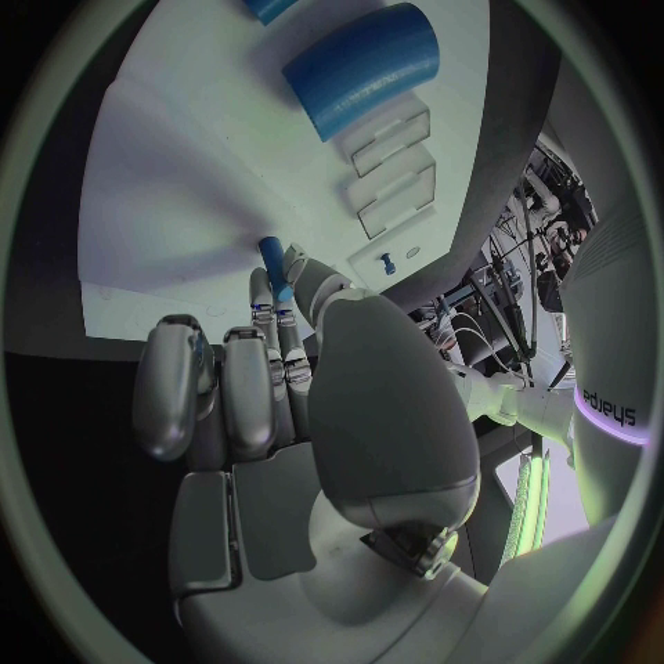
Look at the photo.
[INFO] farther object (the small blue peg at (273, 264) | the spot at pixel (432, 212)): spot at pixel (432, 212)
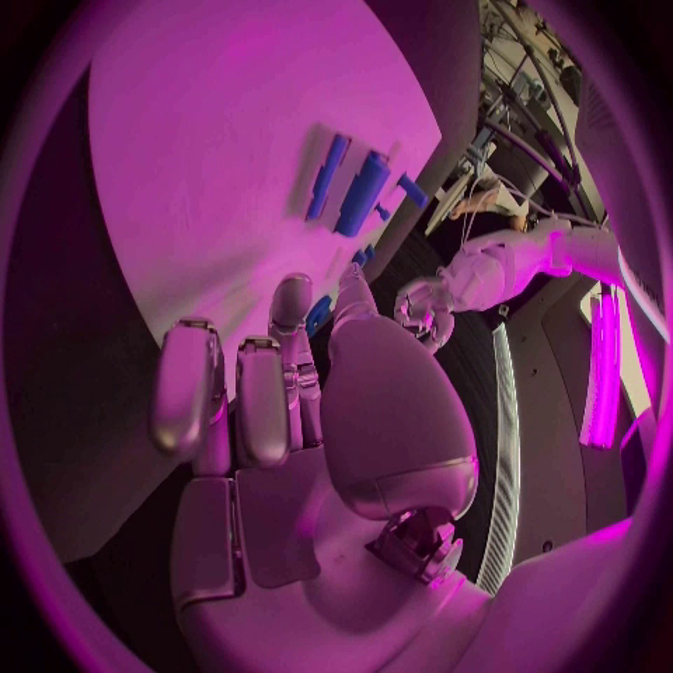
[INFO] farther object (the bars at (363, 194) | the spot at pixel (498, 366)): spot at pixel (498, 366)
